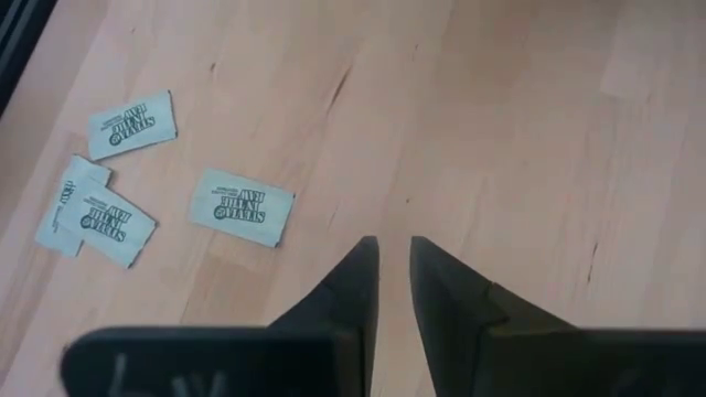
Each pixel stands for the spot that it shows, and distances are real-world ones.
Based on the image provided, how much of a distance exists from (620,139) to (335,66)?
0.172 meters

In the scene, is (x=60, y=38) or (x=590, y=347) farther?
(x=60, y=38)

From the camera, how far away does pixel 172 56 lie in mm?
245

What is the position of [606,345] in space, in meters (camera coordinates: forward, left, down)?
(0.034, -0.024, 0.014)

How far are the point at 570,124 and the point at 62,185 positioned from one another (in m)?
0.324

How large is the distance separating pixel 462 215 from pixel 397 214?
37 millimetres

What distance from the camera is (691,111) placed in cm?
19.8

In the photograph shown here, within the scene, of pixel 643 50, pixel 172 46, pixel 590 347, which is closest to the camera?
pixel 590 347

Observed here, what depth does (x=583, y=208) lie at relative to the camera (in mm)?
197

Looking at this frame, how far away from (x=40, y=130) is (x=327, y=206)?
0.214 meters

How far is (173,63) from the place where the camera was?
244 millimetres

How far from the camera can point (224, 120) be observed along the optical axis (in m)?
0.232

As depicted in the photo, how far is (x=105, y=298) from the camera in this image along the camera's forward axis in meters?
0.223

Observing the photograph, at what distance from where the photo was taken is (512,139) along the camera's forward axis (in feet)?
0.681

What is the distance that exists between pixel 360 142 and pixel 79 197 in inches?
7.39

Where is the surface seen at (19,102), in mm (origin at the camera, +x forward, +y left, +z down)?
(256, 239, -68)

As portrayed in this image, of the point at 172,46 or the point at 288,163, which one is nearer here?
the point at 288,163

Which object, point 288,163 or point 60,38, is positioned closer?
point 288,163

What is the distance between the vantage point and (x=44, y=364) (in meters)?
0.222

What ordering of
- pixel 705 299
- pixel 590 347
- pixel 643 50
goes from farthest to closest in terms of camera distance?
pixel 643 50 → pixel 705 299 → pixel 590 347

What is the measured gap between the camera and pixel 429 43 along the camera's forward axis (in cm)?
22.3

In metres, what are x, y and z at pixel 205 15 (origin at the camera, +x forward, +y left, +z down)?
(0.247, 0.101, -0.125)

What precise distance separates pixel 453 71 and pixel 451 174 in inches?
2.55
